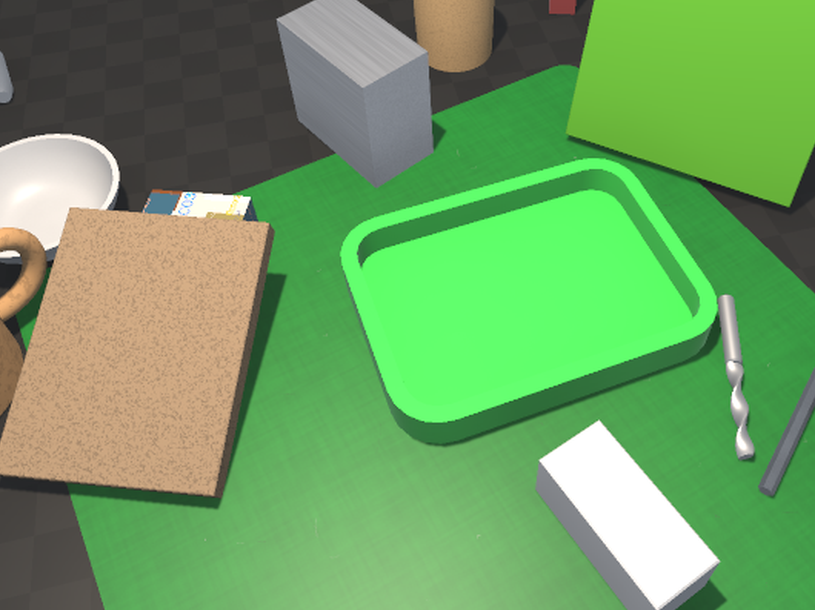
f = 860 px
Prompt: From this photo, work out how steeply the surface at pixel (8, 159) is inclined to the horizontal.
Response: 67°

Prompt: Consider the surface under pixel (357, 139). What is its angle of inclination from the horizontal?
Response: 90°

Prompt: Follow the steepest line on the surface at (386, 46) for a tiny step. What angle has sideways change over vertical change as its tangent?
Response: 90°

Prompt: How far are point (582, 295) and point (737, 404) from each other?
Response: 8 centimeters

